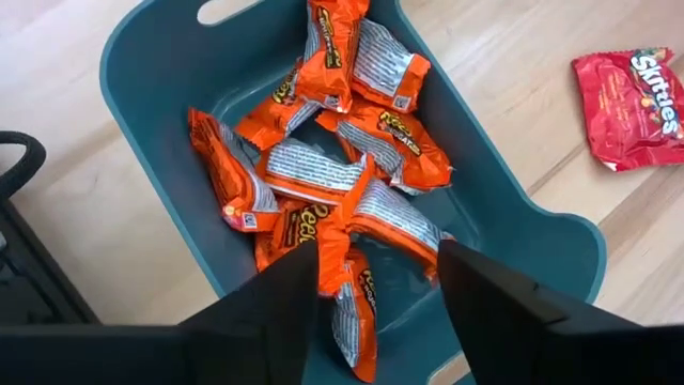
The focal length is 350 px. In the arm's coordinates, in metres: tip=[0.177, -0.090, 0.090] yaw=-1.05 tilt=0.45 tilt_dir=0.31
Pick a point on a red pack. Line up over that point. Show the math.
Red pack: at (633, 91)
Going straight down, the gripper lands at: (351, 244)
Error right in the picture ≈ 0.194 m
Error up in the picture ≈ 0.099 m
Picture right, in the arm's axes = (cos(yaw), sin(yaw)) = (cos(-1.05), sin(-1.05)) = (0.498, -0.867)
Picture up, in the arm's axes = (-sin(yaw), cos(yaw)) = (0.867, 0.498)
Move = error right × picture right + error up × picture up = 0.194 × (0.498, -0.867) + 0.099 × (0.867, 0.498) = (0.182, -0.119) m
New position = tip + move = (0.177, -0.090) + (0.182, -0.119) = (0.359, -0.209) m
Distance to move = √(0.182² + (-0.119)²) = 0.217 m
Lined up before the move (within 0.02 m)? 0.217 ≥ 0.02, so no
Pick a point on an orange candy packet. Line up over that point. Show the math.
Orange candy packet: at (381, 132)
Going straight down, the gripper lands at: (351, 244)
Error right in the picture ≈ 0.016 m
Error up in the picture ≈ 0.060 m
Picture right, in the arm's axes = (cos(yaw), sin(yaw)) = (cos(-1.05), sin(-1.05)) = (0.498, -0.867)
Picture up, in the arm's axes = (-sin(yaw), cos(yaw)) = (0.867, 0.498)
Move = error right × picture right + error up × picture up = 0.016 × (0.498, -0.867) + 0.060 × (0.867, 0.498) = (0.060, 0.016) m
New position = tip + move = (0.177, -0.090) + (0.060, 0.016) = (0.237, -0.074) m
Distance to move = √(0.060² + 0.016²) = 0.062 m
Lined up before the move (within 0.02 m)? 0.062 ≥ 0.02, so no
